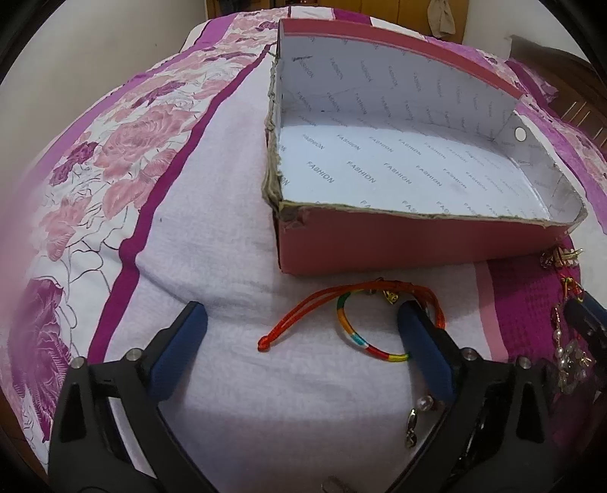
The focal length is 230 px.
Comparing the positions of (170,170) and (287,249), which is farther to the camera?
(170,170)

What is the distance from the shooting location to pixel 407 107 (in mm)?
179

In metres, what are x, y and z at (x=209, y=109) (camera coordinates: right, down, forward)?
(-0.085, -0.126, 0.184)

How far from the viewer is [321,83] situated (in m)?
0.162

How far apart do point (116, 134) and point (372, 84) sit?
27.5 cm

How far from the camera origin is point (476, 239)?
7.6 centimetres

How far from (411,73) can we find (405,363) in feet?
0.707

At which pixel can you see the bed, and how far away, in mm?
(212, 235), 110 mm

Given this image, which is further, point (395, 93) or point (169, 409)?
point (395, 93)

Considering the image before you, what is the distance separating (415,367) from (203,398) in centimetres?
8.6

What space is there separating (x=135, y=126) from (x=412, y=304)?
11.48 inches

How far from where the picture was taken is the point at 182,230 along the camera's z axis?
112mm

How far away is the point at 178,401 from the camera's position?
0.068 meters

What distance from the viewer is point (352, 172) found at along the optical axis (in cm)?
13.5

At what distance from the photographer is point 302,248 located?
0.264ft

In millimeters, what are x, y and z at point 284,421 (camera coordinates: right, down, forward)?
(-6, 66, 67)

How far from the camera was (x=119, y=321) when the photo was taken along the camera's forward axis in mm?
82

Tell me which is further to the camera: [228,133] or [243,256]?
[228,133]
